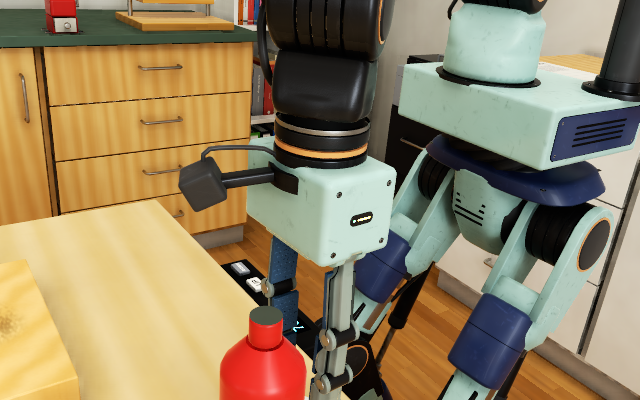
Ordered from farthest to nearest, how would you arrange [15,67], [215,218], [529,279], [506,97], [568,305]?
[215,218]
[529,279]
[15,67]
[568,305]
[506,97]

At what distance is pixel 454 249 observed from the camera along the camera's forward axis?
6.640 ft

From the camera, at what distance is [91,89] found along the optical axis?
1.78 metres

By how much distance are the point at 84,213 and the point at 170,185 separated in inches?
48.81

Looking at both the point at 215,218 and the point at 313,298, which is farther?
the point at 215,218

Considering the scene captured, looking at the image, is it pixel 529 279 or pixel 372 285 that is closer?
pixel 372 285

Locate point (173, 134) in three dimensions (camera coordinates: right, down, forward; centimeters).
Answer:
(-49.7, -22.2, 199.3)

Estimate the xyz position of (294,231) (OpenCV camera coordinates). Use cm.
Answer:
(-1.7, 2.1, 38.7)

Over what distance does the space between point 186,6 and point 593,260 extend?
2003mm

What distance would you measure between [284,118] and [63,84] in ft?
5.15

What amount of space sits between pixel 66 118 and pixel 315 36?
1628 mm

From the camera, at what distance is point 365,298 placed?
106.5 centimetres

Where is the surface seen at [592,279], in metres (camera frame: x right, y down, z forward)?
(0.749, 0.218, 1.612)

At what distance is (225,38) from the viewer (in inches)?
76.62

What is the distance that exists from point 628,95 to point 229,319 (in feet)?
1.93

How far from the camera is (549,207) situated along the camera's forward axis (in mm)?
886

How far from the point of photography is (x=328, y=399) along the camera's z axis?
1.446 ft

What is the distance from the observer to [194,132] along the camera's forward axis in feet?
6.68

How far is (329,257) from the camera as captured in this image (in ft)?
1.22

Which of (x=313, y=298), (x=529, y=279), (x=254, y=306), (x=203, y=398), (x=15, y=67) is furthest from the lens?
(x=313, y=298)

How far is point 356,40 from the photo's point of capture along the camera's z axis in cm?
33.7

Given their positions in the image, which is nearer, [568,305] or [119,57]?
[568,305]

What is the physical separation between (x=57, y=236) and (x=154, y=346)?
27.7 centimetres
